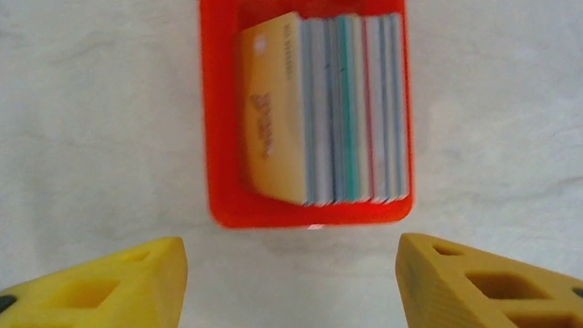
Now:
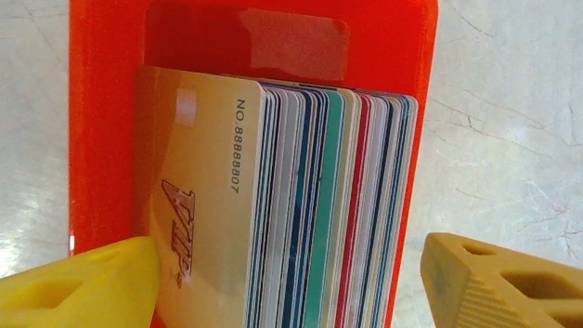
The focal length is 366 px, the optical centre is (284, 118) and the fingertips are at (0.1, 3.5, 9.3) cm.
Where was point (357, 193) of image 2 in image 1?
[368, 75]
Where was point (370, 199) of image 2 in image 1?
[378, 79]
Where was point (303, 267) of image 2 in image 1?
[338, 127]
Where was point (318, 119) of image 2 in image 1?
[335, 31]
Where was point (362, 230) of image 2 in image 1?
[376, 100]
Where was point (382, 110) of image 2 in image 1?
[376, 22]
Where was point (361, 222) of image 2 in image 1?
[374, 94]
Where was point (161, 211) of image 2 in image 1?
[251, 116]
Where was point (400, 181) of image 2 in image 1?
[397, 66]
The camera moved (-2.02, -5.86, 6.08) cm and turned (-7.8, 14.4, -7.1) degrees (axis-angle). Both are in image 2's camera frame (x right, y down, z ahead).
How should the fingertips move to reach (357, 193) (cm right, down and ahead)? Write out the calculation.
Same point in image 1: (368, 75)
Lens distortion: small
With the camera's turn undone = (368, 75) rotated by (7.8, -14.4, 7.1) degrees = (283, 30)
Parallax in y = 30 - 193 = -163 px
Pixels from centre = 30 - 118 = -88 px
Depth = (focal length × move down - pixels from centre × move ahead) / parallax = (366 × (-5.86) - (-88) × 6.08) / (-163) = (-2144.76 - (-535.04)) / (-163) = -1609.72 / (-163) = 9.9 cm
Right of the camera = (x - centre x) × depth / focal length = (357 - 284) × 9.9 / 366 = 2.0 cm
Down from the camera = (y - centre y) × depth / focal length = (193 - 118) × 9.9 / 366 = 2.0 cm
Offset = (right, down, depth) - fingertips = (2.0, 2.0, 9.9) - (0.1, 3.5, 9.3) = (1.9, -1.5, 0.6) cm
Between the fingers? maybe
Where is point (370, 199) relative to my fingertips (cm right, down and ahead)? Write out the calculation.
Same point in image 1: (378, 79)
Lens distortion: small
With the camera's turn undone = (378, 79) rotated by (7.8, -14.4, 7.1) degrees = (292, 36)
Parallax in y = 36 - 199 = -163 px
Pixels from centre = 36 - 118 = -82 px
Depth = (focal length × move down - pixels from centre × move ahead) / parallax = (366 × (-5.86) - (-82) × 6.08) / (-163) = (-2144.76 - (-498.56)) / (-163) = -1646.2 / (-163) = 10.1 cm
Right of the camera = (x - centre x) × depth / focal length = (370 - 284) × 10.1 / 366 = 2.4 cm
Down from the camera = (y - centre y) × depth / focal length = (199 - 118) × 10.1 / 366 = 2.2 cm
Offset = (right, down, depth) - fingertips = (2.4, 2.2, 10.1) - (0.1, 3.5, 9.3) = (2.3, -1.3, 0.8) cm
Between the fingers? maybe
